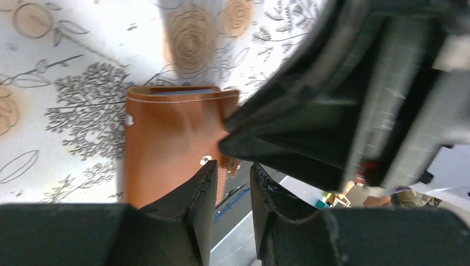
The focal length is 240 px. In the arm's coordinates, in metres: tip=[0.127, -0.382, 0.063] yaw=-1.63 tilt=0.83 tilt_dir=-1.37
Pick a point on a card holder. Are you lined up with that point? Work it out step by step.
Card holder: at (177, 114)
Where the gripper would land if it went straight down: (219, 156)
Error right in the image ≈ -0.013 m
Error up in the image ≈ 0.029 m
Image right, in the arm's axes = (cos(yaw), sin(yaw)) = (cos(-1.63), sin(-1.63)) = (-0.059, -0.998)
Image up, in the arm's axes = (-sin(yaw), cos(yaw)) = (0.998, -0.059)
Move = error right × image right + error up × image up = -0.013 × (-0.059, -0.998) + 0.029 × (0.998, -0.059) = (0.030, 0.011) m
Goal = tip + move = (0.127, -0.382) + (0.030, 0.011) = (0.157, -0.371) m
Length of the move = √(0.030² + 0.011²) = 0.032 m
Lined up (within 0.02 m)? 0.032 ≥ 0.02, so no
